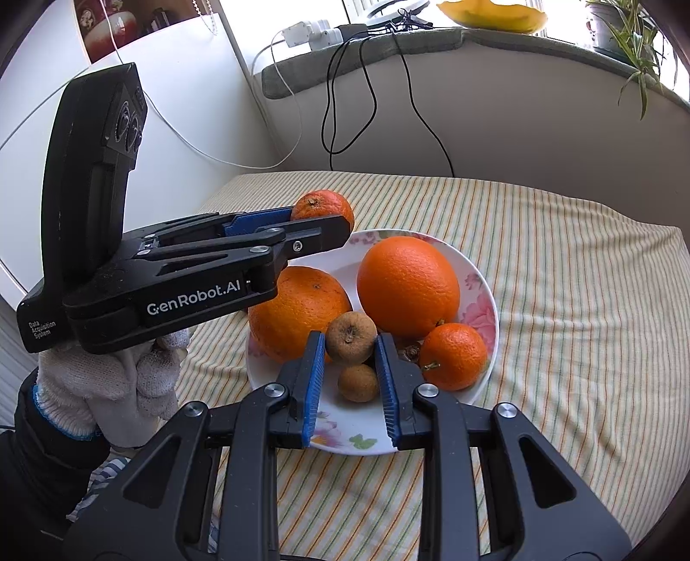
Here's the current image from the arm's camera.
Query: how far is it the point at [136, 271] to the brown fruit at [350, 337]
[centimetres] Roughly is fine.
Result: approximately 9 centimetres
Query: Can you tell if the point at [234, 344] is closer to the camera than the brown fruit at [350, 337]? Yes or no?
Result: no
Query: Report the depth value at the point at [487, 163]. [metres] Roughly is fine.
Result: approximately 0.38 metres
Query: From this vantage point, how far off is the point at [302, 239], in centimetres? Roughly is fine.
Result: approximately 12 centimetres
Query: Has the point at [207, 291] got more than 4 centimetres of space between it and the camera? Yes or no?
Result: yes
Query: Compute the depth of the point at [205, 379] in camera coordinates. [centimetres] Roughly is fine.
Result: approximately 20 centimetres
